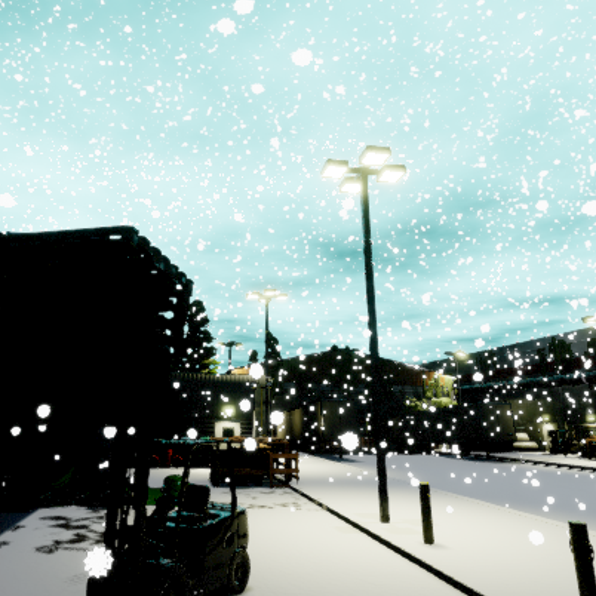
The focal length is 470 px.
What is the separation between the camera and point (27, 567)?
7878 millimetres

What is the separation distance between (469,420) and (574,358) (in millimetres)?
16412

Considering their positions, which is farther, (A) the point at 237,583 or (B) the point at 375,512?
(B) the point at 375,512

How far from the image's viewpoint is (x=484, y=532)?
38.7 ft

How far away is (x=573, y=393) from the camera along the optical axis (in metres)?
48.6

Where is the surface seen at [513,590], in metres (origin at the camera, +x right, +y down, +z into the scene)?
(3.15, 4.40, 7.80)

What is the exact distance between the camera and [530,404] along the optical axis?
176 feet

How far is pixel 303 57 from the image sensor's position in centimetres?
330

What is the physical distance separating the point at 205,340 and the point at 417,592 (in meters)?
40.9

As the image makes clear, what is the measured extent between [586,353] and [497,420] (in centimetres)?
1534

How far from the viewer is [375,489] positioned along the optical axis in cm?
1829

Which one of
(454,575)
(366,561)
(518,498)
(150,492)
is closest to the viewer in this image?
(454,575)

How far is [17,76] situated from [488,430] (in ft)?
122

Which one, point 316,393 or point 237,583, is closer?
point 237,583

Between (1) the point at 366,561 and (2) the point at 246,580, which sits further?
(1) the point at 366,561

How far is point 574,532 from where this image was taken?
22.7 ft

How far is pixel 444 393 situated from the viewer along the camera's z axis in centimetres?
5406

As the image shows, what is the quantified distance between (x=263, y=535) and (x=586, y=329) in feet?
147

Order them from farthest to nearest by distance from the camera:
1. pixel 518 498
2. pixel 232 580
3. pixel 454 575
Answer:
pixel 518 498, pixel 454 575, pixel 232 580

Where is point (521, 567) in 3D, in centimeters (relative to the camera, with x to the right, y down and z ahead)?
(381, 472, 912)

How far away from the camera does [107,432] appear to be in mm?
6658

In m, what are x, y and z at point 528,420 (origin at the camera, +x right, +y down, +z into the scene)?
(23.44, 12.69, 53.90)

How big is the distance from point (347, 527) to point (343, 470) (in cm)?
1293
